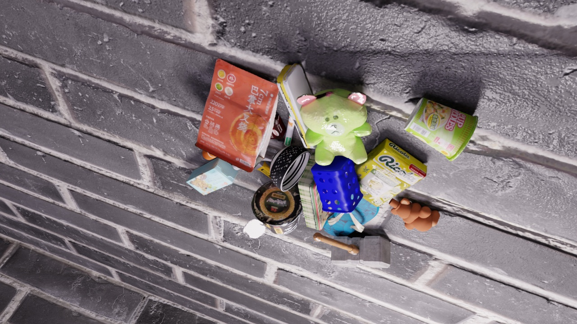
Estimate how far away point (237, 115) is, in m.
0.911
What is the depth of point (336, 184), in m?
0.931
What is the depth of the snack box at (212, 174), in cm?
126.2
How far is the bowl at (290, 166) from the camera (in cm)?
104.0
